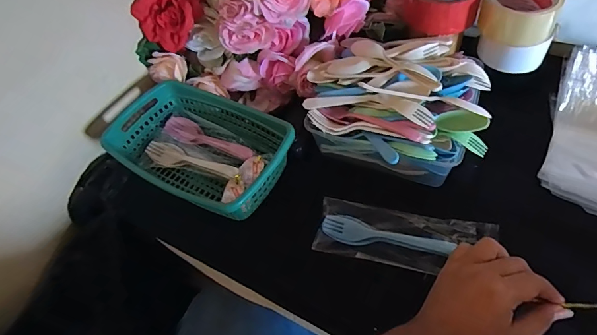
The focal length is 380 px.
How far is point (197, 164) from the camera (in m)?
0.521
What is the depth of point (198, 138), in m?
0.537
